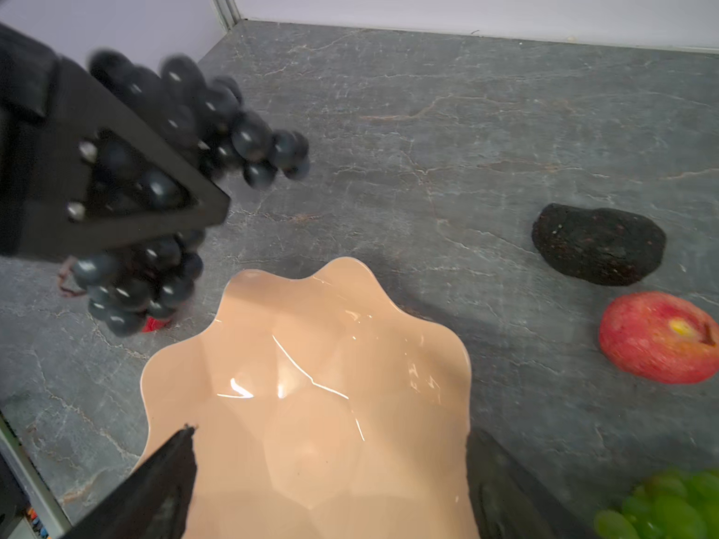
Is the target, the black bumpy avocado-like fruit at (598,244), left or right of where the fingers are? right
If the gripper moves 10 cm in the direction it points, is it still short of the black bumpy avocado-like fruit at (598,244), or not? yes
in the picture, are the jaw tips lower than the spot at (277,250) yes
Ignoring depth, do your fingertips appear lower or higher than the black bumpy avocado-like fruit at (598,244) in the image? lower
